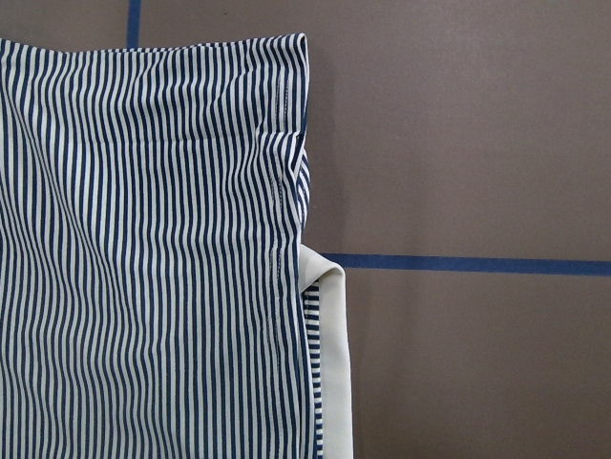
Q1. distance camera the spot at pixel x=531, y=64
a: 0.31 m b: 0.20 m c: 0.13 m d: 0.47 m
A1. a: 0.31 m

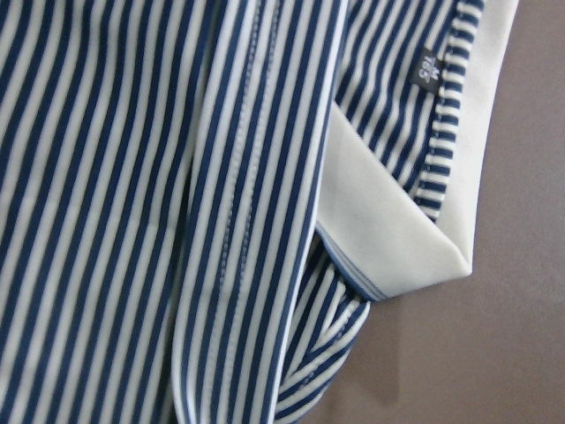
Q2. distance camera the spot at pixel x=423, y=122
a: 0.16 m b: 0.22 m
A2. a: 0.16 m

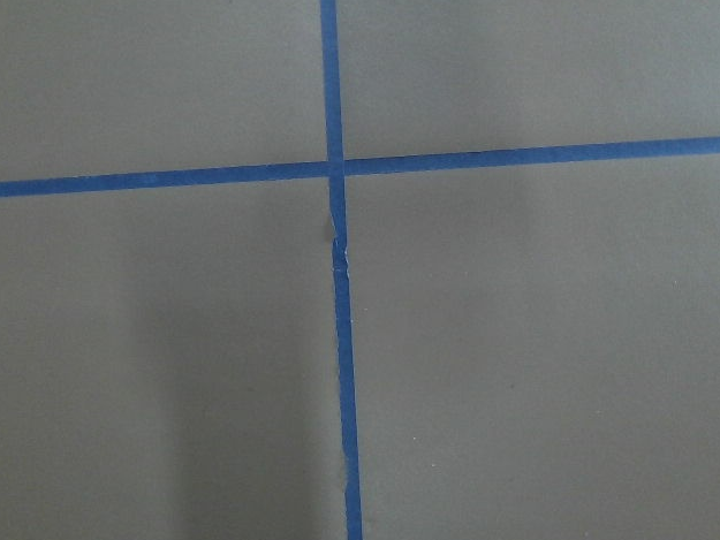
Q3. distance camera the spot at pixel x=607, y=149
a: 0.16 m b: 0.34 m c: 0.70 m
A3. b: 0.34 m

